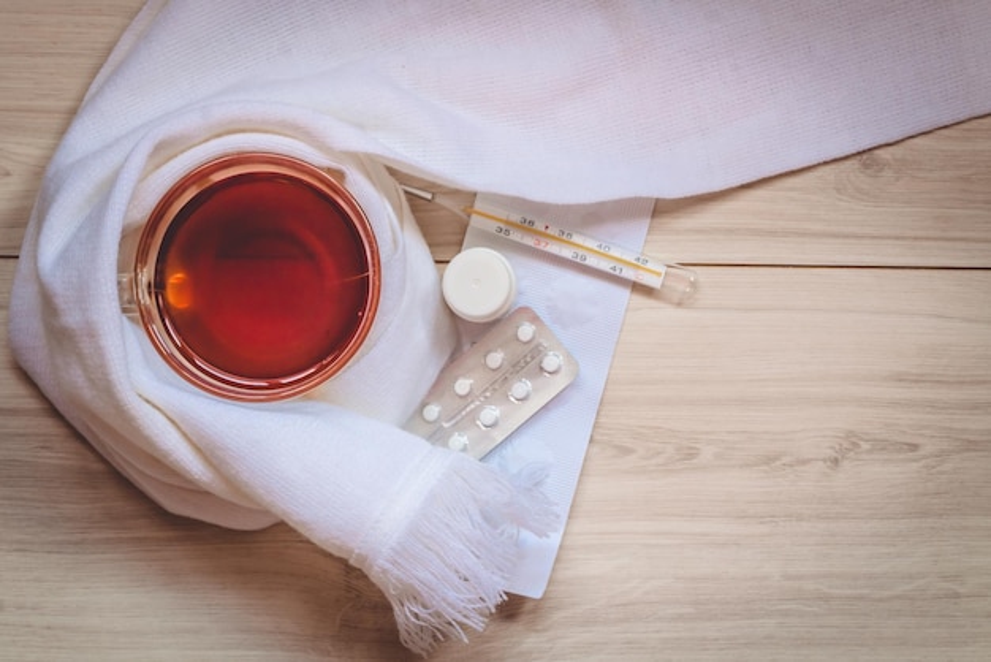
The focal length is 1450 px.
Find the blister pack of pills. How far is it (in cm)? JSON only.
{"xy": [494, 385], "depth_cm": 58.8}
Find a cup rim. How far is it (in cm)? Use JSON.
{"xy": [162, 320], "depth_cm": 53.1}
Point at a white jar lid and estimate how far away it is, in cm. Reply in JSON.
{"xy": [478, 285], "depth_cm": 58.1}
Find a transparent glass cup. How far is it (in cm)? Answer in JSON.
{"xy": [255, 276], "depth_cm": 54.2}
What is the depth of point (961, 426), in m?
0.605
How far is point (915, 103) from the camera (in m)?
0.600
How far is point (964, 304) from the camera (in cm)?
60.4
